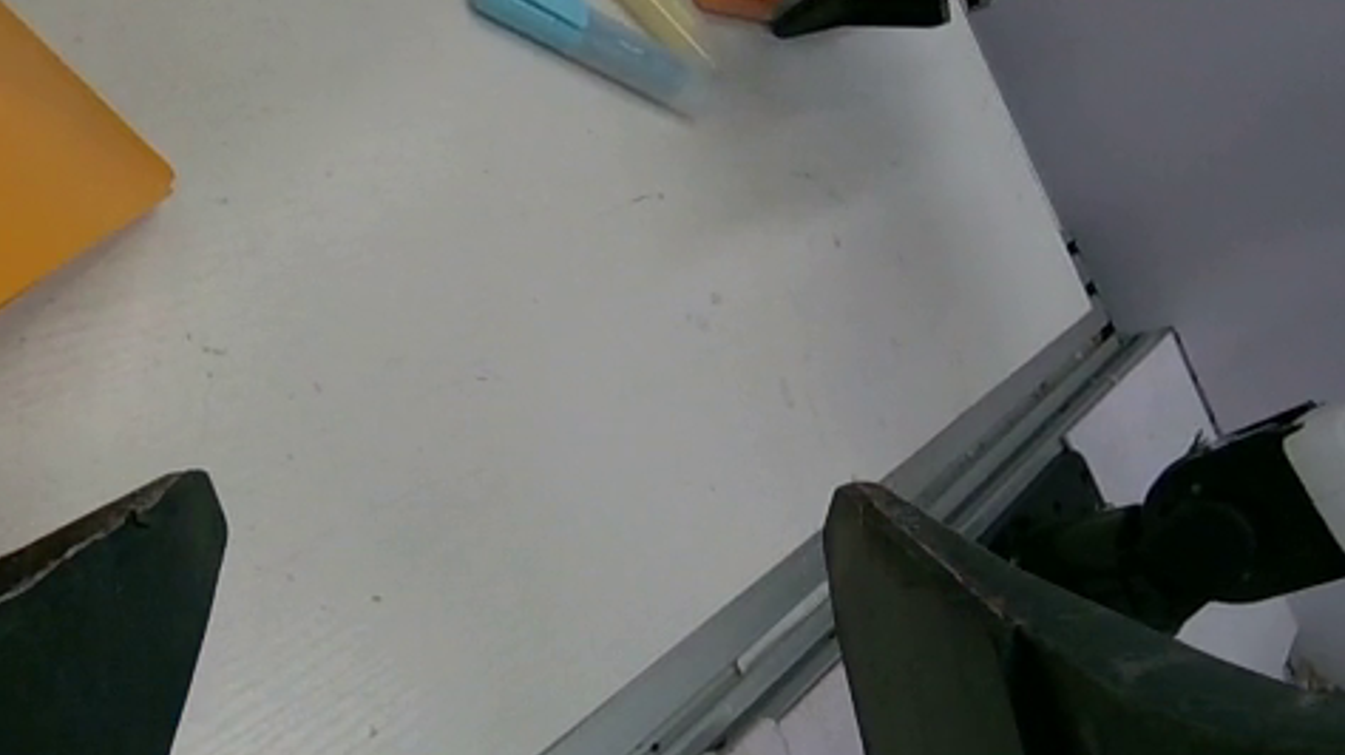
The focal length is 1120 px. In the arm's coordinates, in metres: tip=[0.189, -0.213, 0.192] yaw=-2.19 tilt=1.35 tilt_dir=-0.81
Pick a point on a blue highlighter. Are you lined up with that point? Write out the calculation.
Blue highlighter: at (532, 4)
Spot straight below the gripper: (84, 656)
Gap right in the picture ≈ 0.115 m
Gap up in the picture ≈ 0.249 m
Picture right, in the arm's axes = (cos(yaw), sin(yaw)) = (cos(-2.19), sin(-2.19)) = (-0.580, -0.814)
Picture up, in the arm's axes = (-sin(yaw), cos(yaw)) = (0.814, -0.580)
Move = gap right · picture right + gap up · picture up = 0.115 · (-0.580, -0.814) + 0.249 · (0.814, -0.580) = (0.136, -0.238) m
Target = tip + move = (0.189, -0.213) + (0.136, -0.238) = (0.325, -0.451) m
Length of the move = √(0.136² + (-0.238)²) = 0.274 m
Lined up (within 0.02 m)? 0.274 ≥ 0.02, so no
